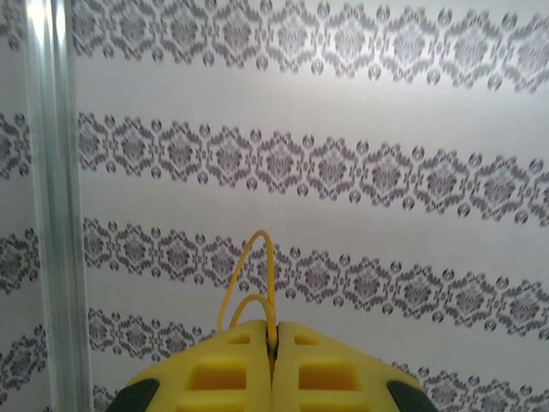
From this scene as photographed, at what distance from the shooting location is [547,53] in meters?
0.35

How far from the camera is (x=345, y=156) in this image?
407 mm

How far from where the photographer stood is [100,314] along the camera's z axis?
507 mm

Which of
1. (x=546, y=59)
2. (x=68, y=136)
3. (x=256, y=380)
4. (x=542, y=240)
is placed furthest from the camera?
(x=68, y=136)

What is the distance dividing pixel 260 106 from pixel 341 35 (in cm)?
11.0

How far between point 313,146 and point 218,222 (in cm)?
14.7

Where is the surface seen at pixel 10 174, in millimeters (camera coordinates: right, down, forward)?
(-289, -34, 392)

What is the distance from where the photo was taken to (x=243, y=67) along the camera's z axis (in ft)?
1.31

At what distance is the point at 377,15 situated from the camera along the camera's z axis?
0.37 m

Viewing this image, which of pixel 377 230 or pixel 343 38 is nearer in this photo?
pixel 343 38

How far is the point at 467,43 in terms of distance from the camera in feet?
1.19

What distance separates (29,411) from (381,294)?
1.583 feet

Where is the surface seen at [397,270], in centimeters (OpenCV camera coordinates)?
(14.5, 7.7, 43.1)

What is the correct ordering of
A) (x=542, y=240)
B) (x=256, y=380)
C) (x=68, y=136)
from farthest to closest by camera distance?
(x=68, y=136), (x=542, y=240), (x=256, y=380)

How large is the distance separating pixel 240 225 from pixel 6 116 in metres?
0.28

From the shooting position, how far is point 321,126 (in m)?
0.40

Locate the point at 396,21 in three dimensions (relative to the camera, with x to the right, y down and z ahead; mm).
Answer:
(123, -186, 367)

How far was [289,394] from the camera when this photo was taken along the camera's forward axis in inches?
2.39

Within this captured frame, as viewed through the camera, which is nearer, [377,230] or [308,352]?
[308,352]

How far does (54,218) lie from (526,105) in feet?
1.78

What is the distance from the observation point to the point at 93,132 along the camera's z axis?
44.0 centimetres

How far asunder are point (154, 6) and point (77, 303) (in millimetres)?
393

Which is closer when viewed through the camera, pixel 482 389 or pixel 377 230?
pixel 377 230
